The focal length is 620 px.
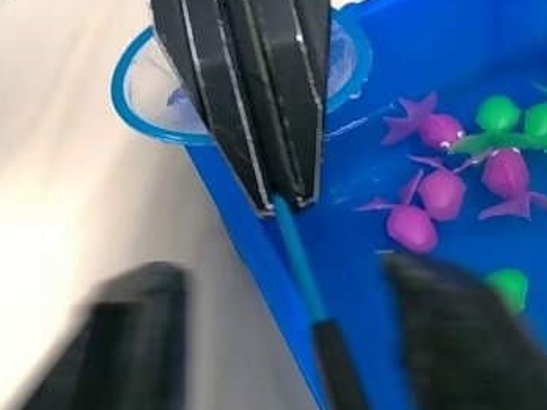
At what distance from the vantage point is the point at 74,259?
1.101 ft

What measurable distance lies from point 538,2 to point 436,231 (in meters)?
0.118

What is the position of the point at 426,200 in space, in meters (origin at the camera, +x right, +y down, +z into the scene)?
(0.064, -0.002, 0.261)

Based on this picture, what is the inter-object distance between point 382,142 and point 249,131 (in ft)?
0.635

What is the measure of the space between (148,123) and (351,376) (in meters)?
0.091

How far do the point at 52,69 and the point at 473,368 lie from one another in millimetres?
437

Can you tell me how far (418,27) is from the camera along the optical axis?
10.73 inches

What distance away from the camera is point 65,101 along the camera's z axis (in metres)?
0.422

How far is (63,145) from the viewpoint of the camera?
396 mm

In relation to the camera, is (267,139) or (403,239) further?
(403,239)

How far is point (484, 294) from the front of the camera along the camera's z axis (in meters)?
0.078

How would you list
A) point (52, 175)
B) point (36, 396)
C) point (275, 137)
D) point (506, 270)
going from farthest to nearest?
point (52, 175)
point (506, 270)
point (275, 137)
point (36, 396)

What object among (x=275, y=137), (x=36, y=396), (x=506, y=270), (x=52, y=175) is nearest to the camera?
(x=36, y=396)

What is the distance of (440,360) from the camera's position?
0.073m

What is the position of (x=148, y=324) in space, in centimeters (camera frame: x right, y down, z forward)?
(-1.5, 1.4, 7.3)

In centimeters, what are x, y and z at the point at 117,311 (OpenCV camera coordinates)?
(-1.9, 1.3, 7.3)

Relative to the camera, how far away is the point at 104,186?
14.38 inches

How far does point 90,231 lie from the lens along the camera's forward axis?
0.346 metres

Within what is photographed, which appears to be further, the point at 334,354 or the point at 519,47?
the point at 519,47

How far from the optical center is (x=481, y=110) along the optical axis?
0.280 meters

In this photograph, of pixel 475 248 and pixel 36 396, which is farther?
pixel 475 248

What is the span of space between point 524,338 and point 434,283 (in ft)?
0.042

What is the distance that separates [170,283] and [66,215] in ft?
0.976
